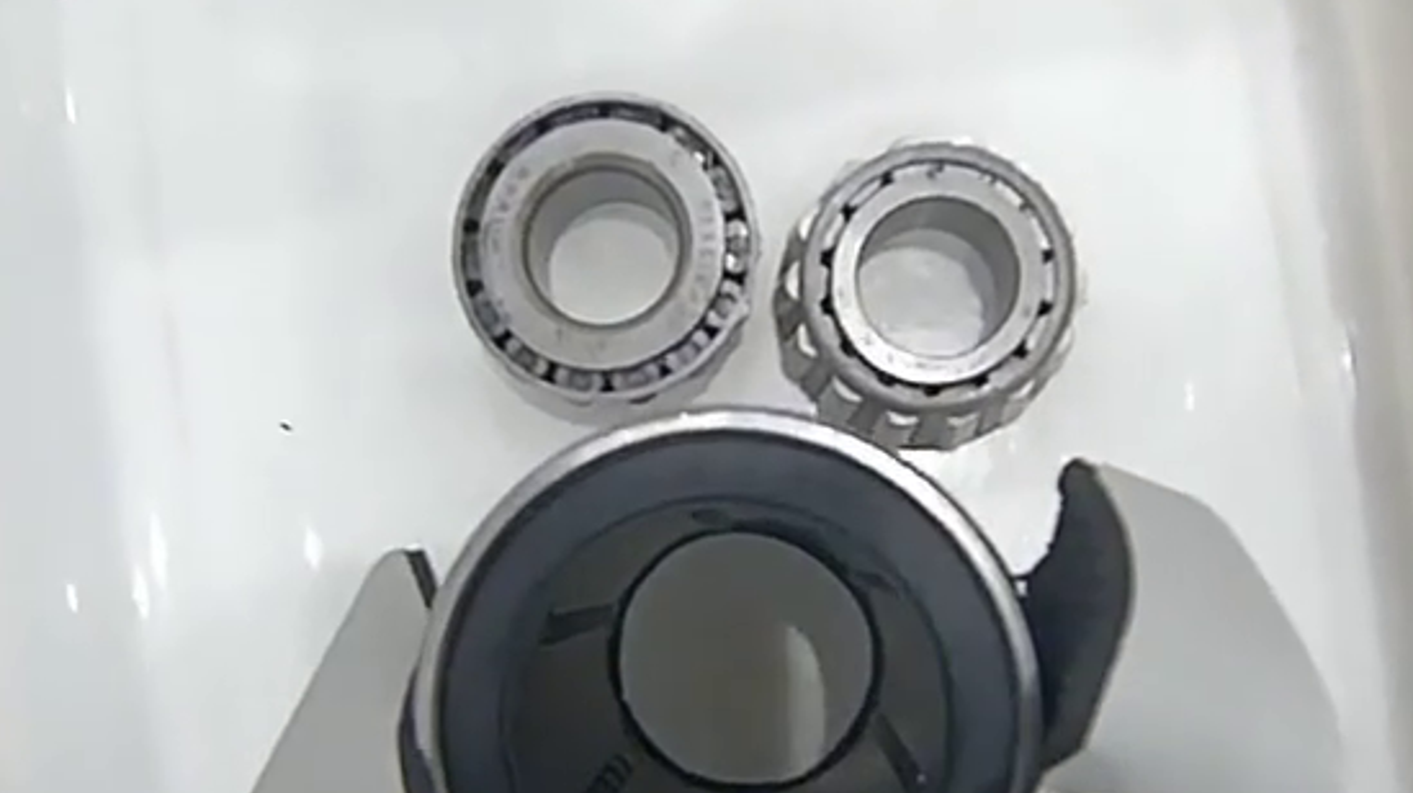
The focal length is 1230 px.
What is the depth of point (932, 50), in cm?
16.2
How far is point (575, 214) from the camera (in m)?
0.16
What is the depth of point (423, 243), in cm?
16.8
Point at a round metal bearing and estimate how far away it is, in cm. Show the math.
Position in the image: (588, 168)
Edges: (454, 257), (755, 257)
Size in the image = 755 − 454 = 301 px
True size ≈ 3.7 cm
Distance from the camera = focal length × true size / size in the image = 1230 × 3.7 / 301 = 15.1 cm
